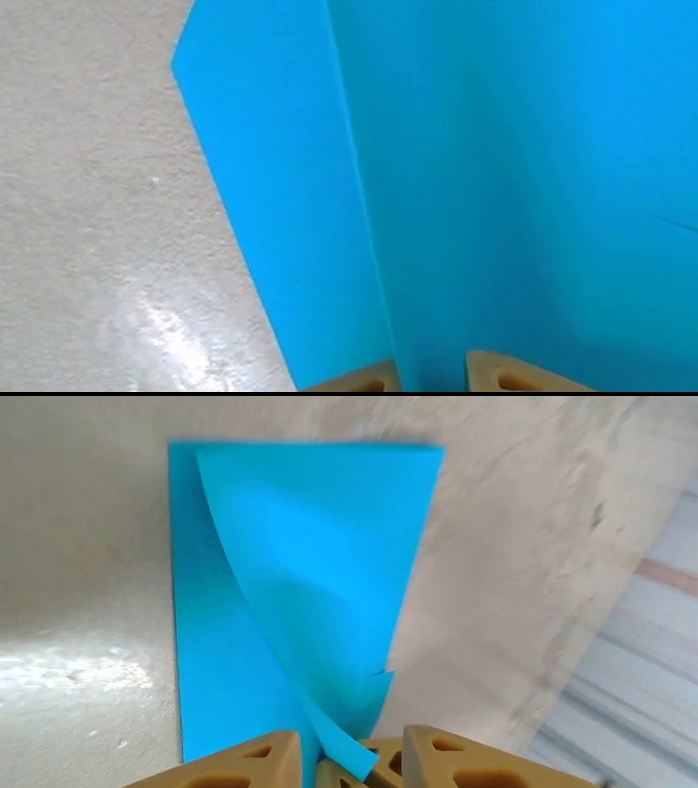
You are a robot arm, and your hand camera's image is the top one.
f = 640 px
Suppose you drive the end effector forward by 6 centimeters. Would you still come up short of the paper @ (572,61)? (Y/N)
N.
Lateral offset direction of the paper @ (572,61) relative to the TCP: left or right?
right
